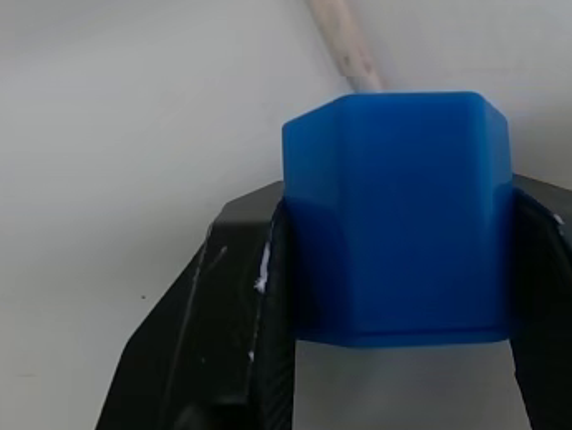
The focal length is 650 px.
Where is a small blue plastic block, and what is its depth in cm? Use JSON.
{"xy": [397, 180], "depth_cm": 7.8}
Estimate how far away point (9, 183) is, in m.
0.108
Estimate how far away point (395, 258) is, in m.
0.077
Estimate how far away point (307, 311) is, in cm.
8.3
